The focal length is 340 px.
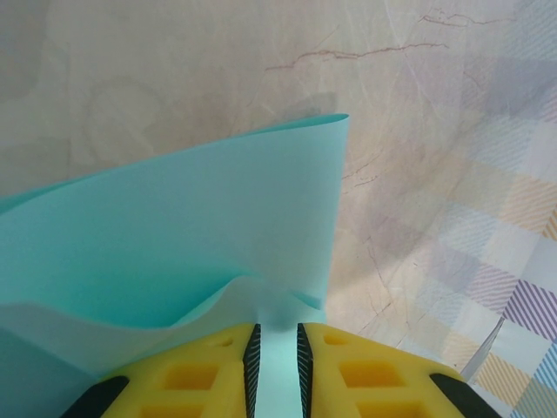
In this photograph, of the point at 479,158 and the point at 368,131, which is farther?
the point at 479,158

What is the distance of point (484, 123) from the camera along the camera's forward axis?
0.155 m

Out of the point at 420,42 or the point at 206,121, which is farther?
the point at 420,42

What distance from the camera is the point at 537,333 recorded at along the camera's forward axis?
60.6 cm

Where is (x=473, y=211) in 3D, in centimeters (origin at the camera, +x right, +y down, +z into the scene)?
(11.7, 0.1, 19.9)

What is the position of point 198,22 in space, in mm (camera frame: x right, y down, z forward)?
(-11, -29, 52)

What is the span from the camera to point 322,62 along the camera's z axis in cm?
7.2

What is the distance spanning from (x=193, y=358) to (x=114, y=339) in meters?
0.016

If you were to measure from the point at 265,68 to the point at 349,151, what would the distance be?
0.037m

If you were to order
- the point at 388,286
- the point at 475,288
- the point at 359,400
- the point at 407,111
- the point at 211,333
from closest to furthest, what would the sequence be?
1. the point at 359,400
2. the point at 211,333
3. the point at 407,111
4. the point at 388,286
5. the point at 475,288

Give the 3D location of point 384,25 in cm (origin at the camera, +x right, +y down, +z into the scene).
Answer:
(2.7, -4.4, 8.1)

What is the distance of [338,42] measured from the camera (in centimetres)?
7.3

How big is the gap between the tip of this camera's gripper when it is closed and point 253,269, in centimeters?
2.5

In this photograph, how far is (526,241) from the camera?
0.426 m

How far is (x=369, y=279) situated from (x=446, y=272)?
0.104 metres

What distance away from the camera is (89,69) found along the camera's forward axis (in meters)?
0.045

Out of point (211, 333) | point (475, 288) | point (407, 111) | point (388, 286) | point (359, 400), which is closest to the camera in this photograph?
point (359, 400)

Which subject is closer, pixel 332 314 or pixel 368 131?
pixel 368 131

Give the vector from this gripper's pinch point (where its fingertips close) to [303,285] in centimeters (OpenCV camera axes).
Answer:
(0.8, -1.4, 0.6)

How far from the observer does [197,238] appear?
0.220ft

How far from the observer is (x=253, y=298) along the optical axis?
0.085 m

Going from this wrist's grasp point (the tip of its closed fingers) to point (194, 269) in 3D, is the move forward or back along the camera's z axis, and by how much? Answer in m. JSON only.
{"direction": "back", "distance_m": 0.024}

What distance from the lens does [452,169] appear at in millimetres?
148

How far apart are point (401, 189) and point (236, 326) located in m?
0.076

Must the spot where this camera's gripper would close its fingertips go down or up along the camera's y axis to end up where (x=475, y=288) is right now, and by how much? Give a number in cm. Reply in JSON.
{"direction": "down", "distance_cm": 3.5}

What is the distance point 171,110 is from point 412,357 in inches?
2.55

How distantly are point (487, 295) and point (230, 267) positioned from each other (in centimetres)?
39.3
